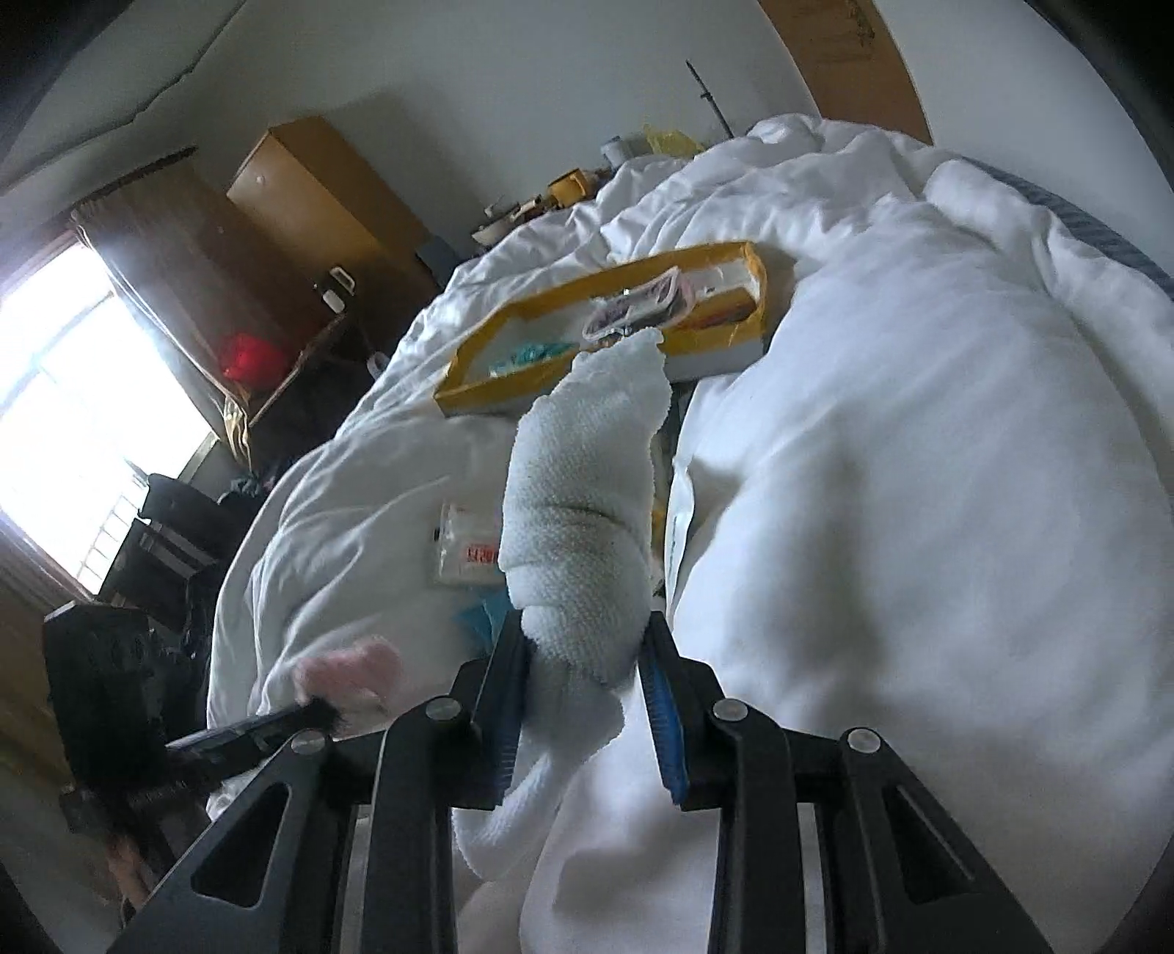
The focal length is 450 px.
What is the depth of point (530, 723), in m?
0.098
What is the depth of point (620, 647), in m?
0.105
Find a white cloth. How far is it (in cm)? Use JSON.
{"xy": [577, 511], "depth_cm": 11.6}
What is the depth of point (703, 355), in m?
0.288
